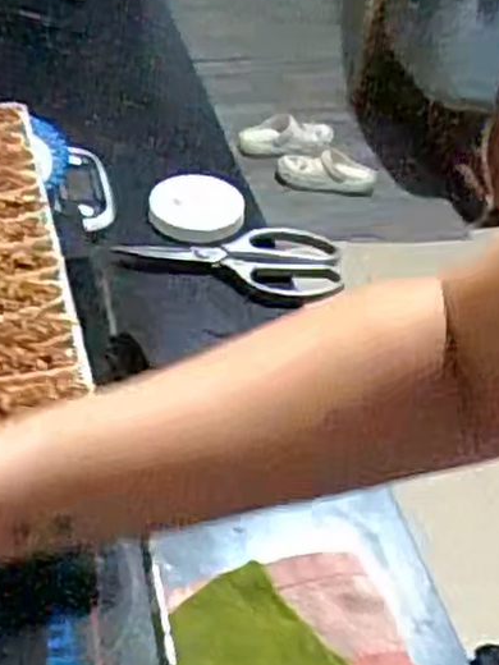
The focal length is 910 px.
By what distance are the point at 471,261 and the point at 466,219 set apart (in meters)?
0.111

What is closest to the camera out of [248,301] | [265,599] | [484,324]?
[484,324]

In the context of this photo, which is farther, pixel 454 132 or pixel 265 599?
pixel 454 132

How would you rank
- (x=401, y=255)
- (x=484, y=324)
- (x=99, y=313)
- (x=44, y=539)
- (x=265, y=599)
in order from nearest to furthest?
(x=44, y=539) → (x=484, y=324) → (x=265, y=599) → (x=99, y=313) → (x=401, y=255)

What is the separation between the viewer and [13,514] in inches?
12.82

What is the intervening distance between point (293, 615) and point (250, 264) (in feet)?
1.147

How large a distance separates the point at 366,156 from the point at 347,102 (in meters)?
0.286

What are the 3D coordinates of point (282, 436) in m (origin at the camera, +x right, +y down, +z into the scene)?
(0.013, 0.043, 0.376)

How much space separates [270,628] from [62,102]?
1.069 metres

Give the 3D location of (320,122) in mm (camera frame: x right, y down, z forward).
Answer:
(200, -600, 2610)

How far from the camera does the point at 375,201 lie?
2.417 m

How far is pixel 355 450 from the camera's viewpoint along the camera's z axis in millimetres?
394

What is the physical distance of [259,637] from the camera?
0.551 m

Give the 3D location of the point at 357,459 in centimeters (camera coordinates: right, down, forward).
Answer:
(4.6, 5.4, 39.7)

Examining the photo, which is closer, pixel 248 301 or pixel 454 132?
pixel 248 301

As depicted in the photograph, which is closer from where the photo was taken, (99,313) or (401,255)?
(99,313)

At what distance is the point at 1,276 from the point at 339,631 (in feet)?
1.014

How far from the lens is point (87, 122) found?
1.438m

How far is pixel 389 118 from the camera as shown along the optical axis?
2324 millimetres

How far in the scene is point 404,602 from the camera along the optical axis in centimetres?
61.4

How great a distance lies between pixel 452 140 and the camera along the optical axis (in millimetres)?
2304

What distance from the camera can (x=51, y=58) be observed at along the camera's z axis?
4.487 feet

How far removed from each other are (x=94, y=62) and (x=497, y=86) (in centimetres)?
111.8
